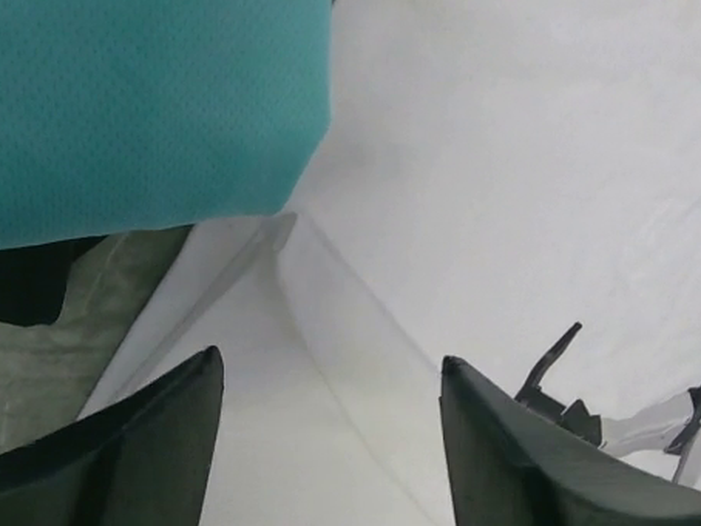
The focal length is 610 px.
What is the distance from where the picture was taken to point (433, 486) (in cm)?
31.3

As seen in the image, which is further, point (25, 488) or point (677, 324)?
point (677, 324)

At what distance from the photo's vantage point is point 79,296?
192 mm

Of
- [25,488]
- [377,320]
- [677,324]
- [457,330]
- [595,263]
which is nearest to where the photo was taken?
[25,488]

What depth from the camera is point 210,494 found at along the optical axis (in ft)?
0.806

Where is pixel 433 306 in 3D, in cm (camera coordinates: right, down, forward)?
(3.6, 1.9, 26.5)

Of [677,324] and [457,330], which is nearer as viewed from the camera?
[457,330]

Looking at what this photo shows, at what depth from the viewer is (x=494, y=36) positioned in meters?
0.229

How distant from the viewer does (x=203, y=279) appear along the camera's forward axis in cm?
21.0

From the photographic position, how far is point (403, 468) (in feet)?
0.973

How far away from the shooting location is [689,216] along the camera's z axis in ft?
1.086

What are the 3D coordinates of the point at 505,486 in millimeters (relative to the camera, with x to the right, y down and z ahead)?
(23, 34, 88)

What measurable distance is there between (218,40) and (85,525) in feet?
0.275

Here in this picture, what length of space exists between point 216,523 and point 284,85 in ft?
0.662

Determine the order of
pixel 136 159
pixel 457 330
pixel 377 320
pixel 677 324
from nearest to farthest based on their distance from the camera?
1. pixel 136 159
2. pixel 377 320
3. pixel 457 330
4. pixel 677 324

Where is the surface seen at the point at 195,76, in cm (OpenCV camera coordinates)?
(-2.9, -3.4, 11.3)

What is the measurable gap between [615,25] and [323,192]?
0.145 m

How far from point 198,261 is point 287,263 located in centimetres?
3.3

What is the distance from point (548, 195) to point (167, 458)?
21.6cm

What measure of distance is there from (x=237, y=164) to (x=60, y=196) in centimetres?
3.3

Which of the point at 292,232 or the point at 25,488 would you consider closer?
the point at 25,488

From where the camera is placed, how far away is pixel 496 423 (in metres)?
0.098

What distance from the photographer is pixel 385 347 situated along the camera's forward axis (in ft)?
0.858
